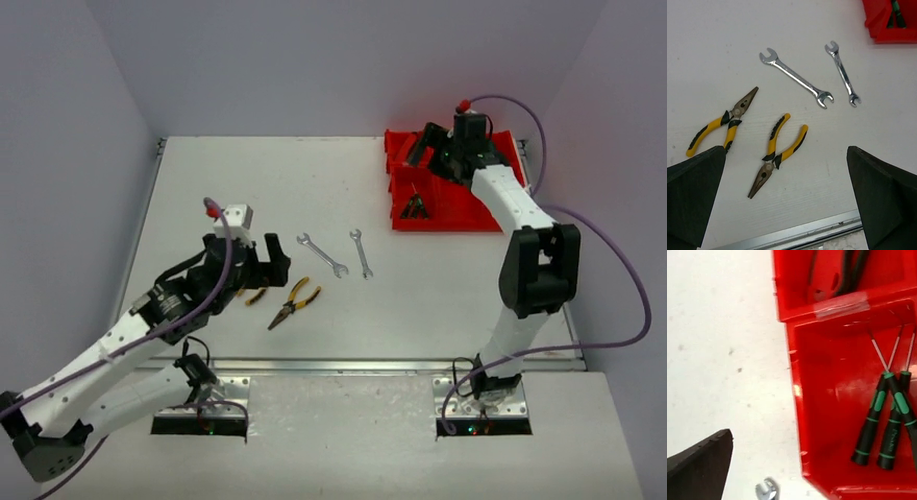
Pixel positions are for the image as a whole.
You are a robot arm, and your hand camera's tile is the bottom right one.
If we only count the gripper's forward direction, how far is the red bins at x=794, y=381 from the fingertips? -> 9.9 cm.
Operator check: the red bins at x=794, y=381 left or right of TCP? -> Left.
